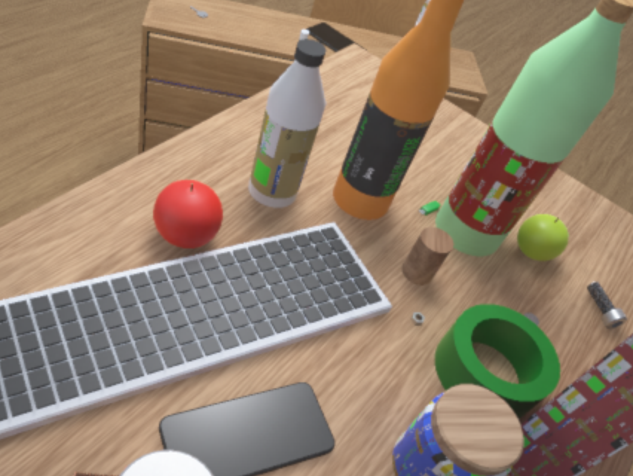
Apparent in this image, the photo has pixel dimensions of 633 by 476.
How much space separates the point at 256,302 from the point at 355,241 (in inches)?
6.81

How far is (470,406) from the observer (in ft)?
1.577

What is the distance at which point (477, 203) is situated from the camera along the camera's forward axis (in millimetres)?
702

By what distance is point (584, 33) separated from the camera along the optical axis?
0.578 m

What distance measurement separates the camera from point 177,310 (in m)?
0.569

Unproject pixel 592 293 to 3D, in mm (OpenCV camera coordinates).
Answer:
(337, 69, 745)

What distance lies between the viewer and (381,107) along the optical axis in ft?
2.108

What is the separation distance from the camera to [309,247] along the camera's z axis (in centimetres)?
66.8

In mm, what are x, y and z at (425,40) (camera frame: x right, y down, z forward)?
(106, -192, 597)

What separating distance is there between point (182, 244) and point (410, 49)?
304 mm

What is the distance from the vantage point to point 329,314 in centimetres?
61.1

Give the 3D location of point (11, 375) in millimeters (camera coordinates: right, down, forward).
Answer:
(-260, 117, 482)

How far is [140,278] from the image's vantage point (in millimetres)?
580

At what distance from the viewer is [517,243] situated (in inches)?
30.46

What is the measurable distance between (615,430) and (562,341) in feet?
0.814
